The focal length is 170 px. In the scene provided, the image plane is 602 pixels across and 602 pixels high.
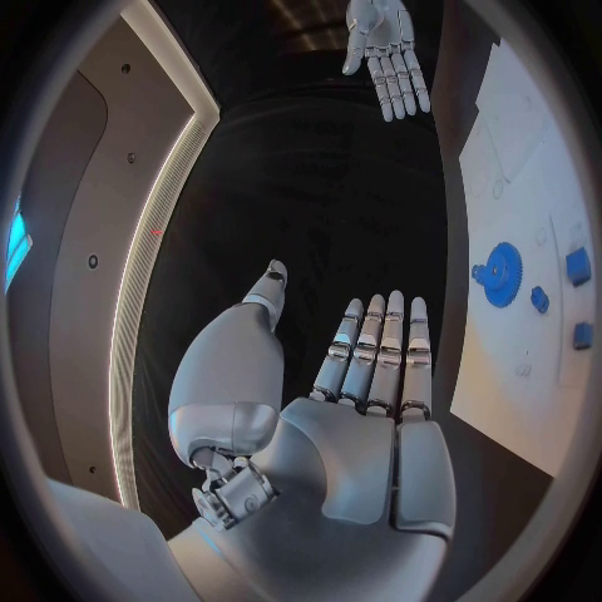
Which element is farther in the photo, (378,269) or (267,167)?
(267,167)

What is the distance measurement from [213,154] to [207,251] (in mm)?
668

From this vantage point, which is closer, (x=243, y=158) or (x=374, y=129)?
(x=374, y=129)

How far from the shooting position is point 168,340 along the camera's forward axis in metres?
0.891

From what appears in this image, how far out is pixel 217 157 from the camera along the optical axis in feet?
3.134

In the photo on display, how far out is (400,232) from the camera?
1.767 feet

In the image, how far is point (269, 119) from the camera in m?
0.834

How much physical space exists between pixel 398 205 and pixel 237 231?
74.7 cm

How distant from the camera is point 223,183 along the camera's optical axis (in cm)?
89.0

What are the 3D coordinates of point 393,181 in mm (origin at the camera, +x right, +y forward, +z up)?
(373, 579, 406)

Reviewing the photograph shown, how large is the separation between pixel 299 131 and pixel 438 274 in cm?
87.9

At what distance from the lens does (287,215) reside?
71.7cm

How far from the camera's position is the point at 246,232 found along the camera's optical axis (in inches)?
30.84

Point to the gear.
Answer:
[502,275]

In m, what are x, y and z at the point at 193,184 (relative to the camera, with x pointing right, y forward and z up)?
(-0.826, 1.009, 0.715)

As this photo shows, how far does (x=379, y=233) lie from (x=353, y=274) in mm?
159

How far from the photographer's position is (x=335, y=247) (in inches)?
23.75
